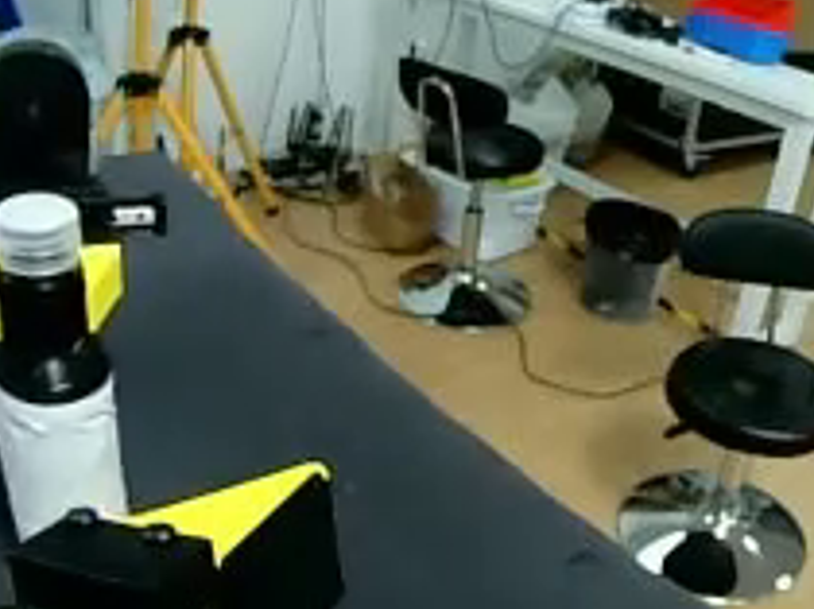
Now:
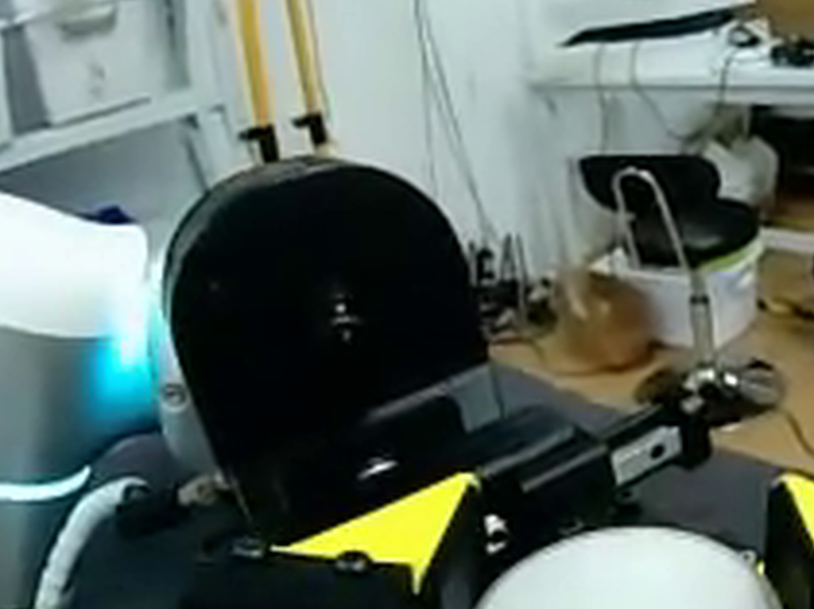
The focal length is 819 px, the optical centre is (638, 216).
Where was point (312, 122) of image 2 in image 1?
out of view
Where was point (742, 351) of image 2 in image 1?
[508, 268]
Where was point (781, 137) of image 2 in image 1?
[620, 91]
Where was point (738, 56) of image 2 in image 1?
[578, 7]
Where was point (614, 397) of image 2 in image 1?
[380, 276]
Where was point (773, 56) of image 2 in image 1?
[608, 16]
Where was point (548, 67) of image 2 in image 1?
out of view
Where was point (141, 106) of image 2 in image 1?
out of view
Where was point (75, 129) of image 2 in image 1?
out of view
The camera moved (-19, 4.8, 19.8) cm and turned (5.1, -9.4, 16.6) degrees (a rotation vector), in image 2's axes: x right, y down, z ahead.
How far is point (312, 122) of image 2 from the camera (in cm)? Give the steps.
In image 1: out of view, so can't triangulate
Estimated depth ≈ 185.9 cm
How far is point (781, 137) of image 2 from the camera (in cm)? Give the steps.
In image 1: (620, 91)
Lens distortion: small
Corrected for the turn = (620, 91) rotated by (-5.1, 9.4, -16.6) degrees = (728, 154)
Disparity in x = 728 - 781 = -53 px
Pixels from centre = 728 - 638 = 90 px
Depth = (focal length * move right - pixels from centre * move ahead) / disparity = (819 * (-19) - 90 * 19.8) / (-53) = (-15561 - 1782) / (-53) = -17343 / (-53) = 327.2 cm
